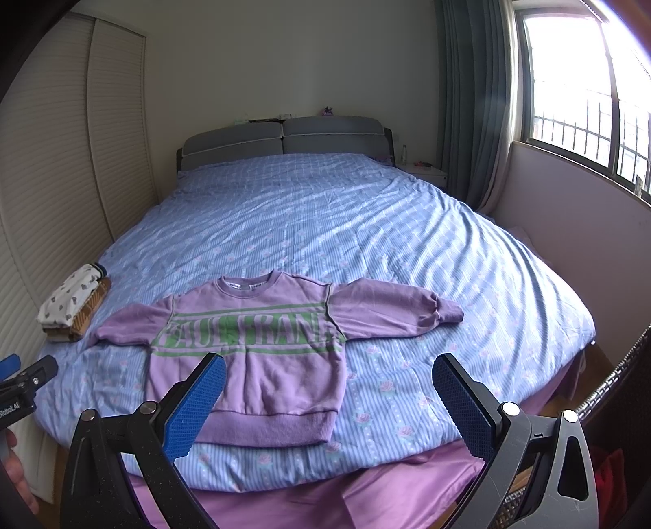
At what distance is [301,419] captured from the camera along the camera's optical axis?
329 millimetres

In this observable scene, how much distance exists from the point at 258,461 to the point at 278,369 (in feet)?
0.54

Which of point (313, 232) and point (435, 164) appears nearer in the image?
point (313, 232)

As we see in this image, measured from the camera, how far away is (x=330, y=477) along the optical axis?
26.0 cm

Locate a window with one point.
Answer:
[586,101]

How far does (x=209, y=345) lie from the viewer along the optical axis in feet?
1.46

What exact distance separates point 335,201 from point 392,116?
1.72 metres

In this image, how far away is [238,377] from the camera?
1.257 feet

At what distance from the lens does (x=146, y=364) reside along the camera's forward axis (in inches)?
15.29

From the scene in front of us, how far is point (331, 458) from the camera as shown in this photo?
27.5cm

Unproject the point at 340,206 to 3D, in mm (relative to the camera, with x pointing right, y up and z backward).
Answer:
(45, 294, -966)

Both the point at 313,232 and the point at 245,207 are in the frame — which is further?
the point at 245,207

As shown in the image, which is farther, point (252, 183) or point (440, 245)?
point (252, 183)

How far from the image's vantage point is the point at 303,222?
817 mm

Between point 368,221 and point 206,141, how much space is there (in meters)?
1.77

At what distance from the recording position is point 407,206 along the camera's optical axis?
3.213 ft

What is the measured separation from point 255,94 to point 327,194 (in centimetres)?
158.6

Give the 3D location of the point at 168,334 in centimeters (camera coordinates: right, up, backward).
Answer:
(-33.8, -11.4, -44.2)
